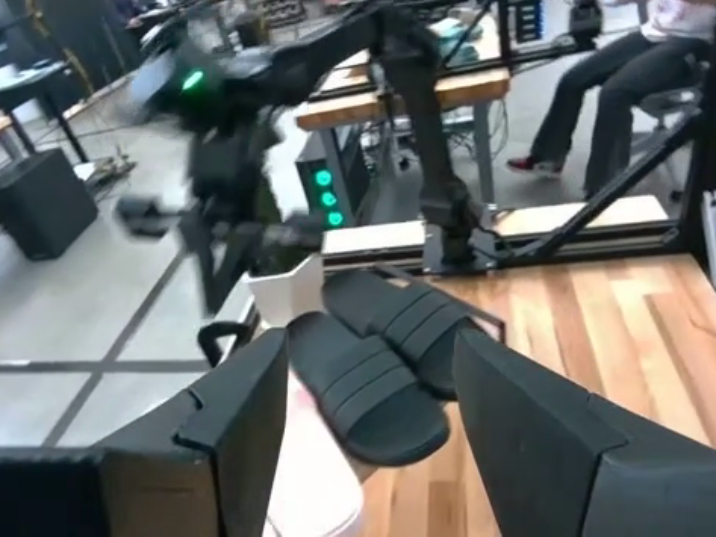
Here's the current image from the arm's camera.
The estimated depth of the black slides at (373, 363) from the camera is 48.8 cm.
